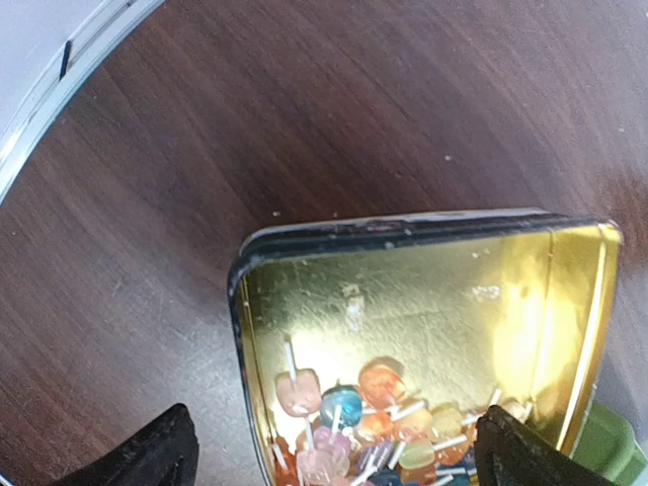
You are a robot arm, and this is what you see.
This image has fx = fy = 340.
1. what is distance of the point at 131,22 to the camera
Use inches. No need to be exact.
I'd estimate 5 inches.
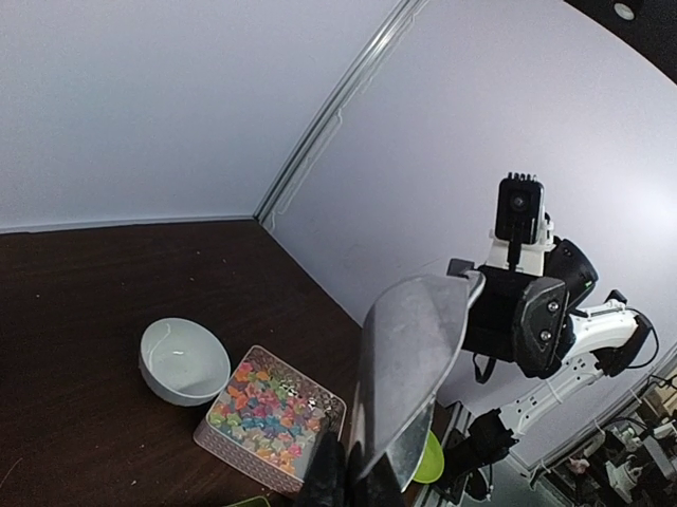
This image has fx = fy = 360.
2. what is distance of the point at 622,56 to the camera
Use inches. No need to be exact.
I'd estimate 21 inches.
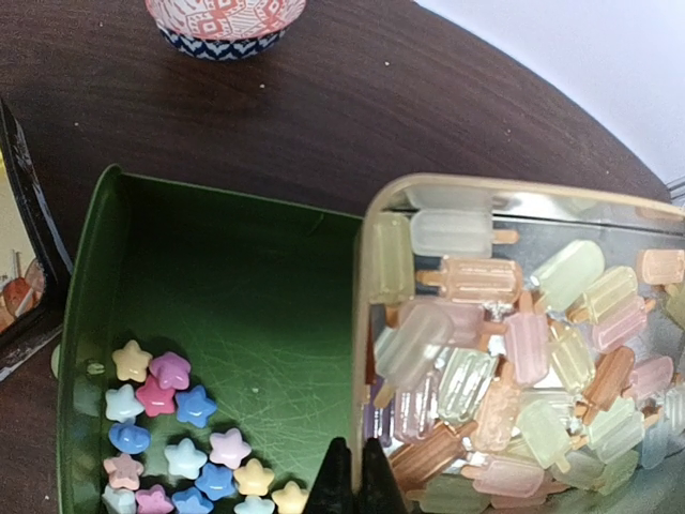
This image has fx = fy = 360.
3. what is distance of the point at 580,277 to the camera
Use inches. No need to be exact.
I'd estimate 4 inches.
